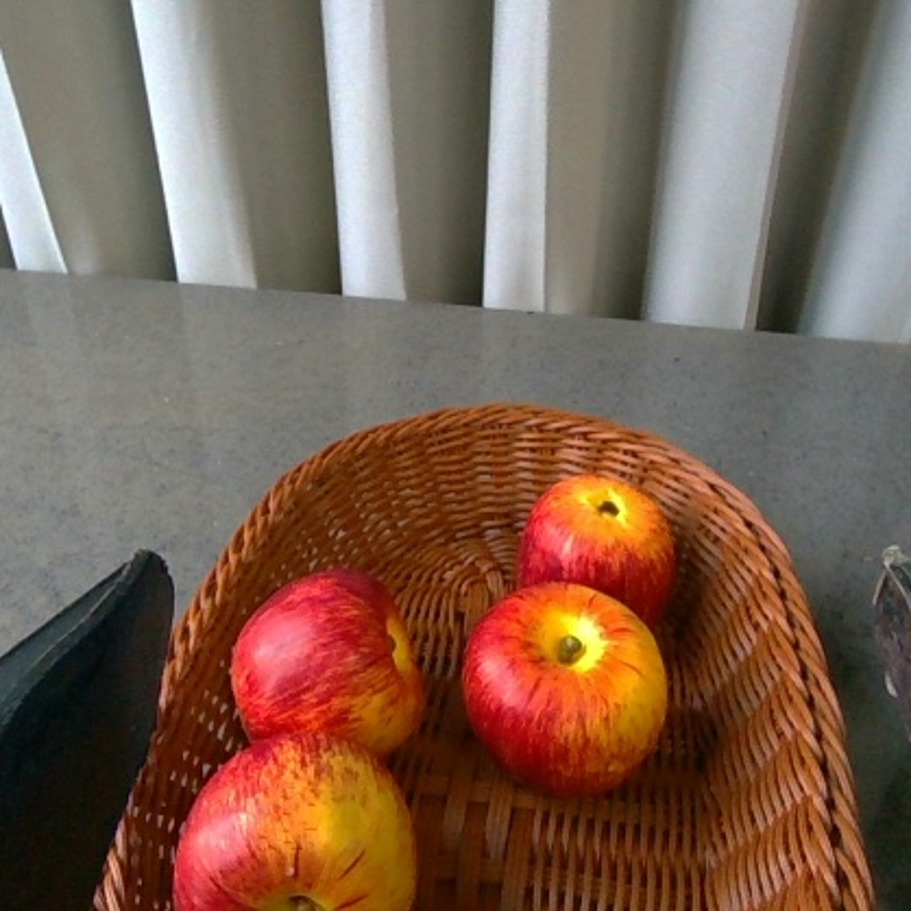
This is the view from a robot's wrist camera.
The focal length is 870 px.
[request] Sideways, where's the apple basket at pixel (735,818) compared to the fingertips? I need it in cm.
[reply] 9.7 to the right
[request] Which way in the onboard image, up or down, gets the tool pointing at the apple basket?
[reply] down
